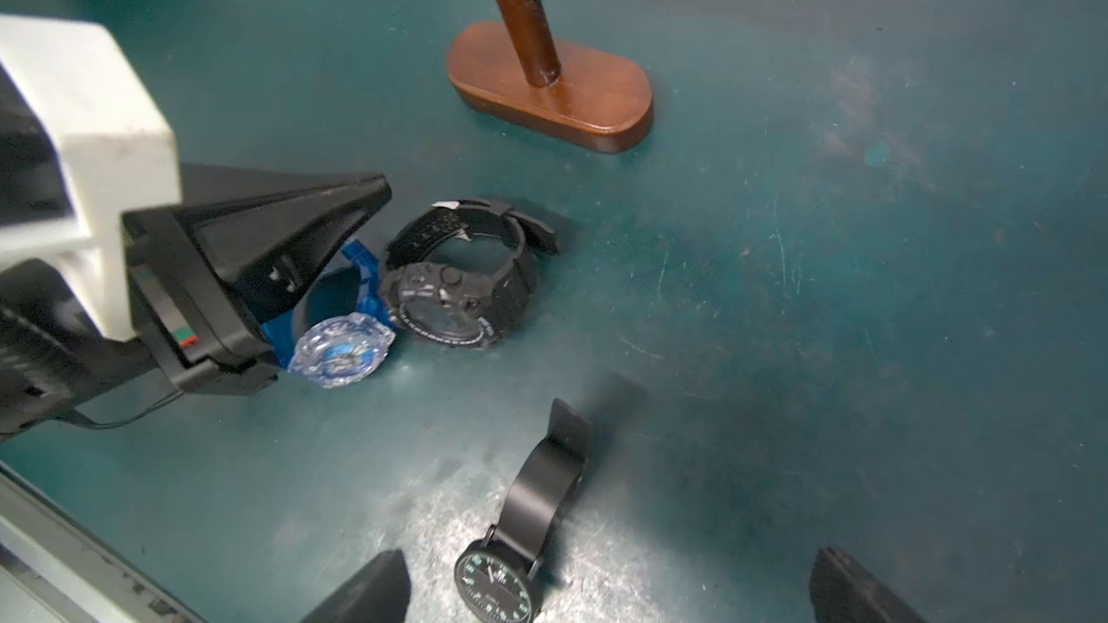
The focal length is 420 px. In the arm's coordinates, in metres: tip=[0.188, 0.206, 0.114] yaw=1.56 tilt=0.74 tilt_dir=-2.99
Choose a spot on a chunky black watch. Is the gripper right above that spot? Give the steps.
Chunky black watch: pixel (456, 306)
Where the gripper would land: (640, 515)
Error right in the picture ≈ -0.074 m
Error up in the picture ≈ 0.082 m
Picture right, in the arm's axes = (cos(yaw), sin(yaw)) = (cos(1.56), sin(1.56)) = (0.011, 1.000)
Picture up, in the arm's axes = (-sin(yaw), cos(yaw)) = (-1.000, 0.011)
Move = error right · picture right + error up · picture up = -0.074 · (0.011, 1.000) + 0.082 · (-1.000, 0.011) = (-0.083, -0.073) m
Target = tip + move = (0.188, 0.206) + (-0.083, -0.073) = (0.105, 0.133) m
Length of the move = √((-0.083)² + (-0.073)²) = 0.111 m
Lined up (within 0.02 m)? 0.111 ≥ 0.02, so no
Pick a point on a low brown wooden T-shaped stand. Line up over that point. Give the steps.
Low brown wooden T-shaped stand: pixel (576, 94)
Where the gripper would land: (640, 515)
Error right in the picture ≈ -0.031 m
Error up in the picture ≈ 0.207 m
Picture right, in the arm's axes = (cos(yaw), sin(yaw)) = (cos(1.56), sin(1.56)) = (0.011, 1.000)
Picture up, in the arm's axes = (-sin(yaw), cos(yaw)) = (-1.000, 0.011)
Move = error right · picture right + error up · picture up = -0.031 · (0.011, 1.000) + 0.207 · (-1.000, 0.011) = (-0.207, -0.029) m
Target = tip + move = (0.188, 0.206) + (-0.207, -0.029) = (-0.019, 0.177) m
Length of the move = √((-0.207)² + (-0.029)²) = 0.209 m
Lined up before the move (within 0.02 m)? 0.209 ≥ 0.02, so no
